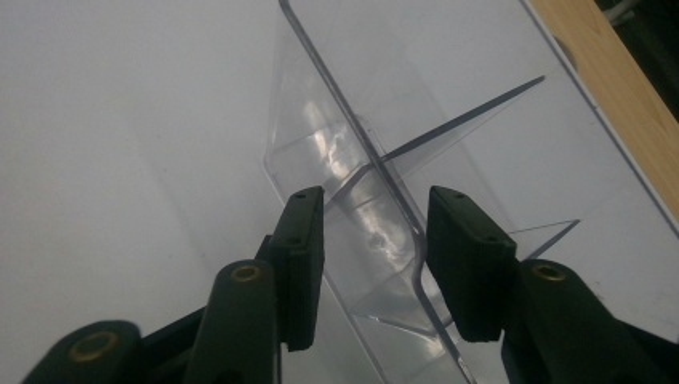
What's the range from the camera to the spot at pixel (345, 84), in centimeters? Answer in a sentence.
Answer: The distance from the camera to the spot at pixel (345, 84) is 19.5 cm.
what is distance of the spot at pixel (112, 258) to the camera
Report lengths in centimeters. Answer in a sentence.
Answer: The distance between the lens and the spot at pixel (112, 258) is 14.3 cm.
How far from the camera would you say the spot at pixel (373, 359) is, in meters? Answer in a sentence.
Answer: Looking through the camera, the spot at pixel (373, 359) is about 0.161 m away.
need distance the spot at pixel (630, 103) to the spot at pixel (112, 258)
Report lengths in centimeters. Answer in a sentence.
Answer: Between the spot at pixel (630, 103) and the spot at pixel (112, 258), the distance is 35.9 cm.
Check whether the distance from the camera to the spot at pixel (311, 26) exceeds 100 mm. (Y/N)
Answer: Y.
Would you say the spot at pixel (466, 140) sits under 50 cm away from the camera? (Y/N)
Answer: Y.
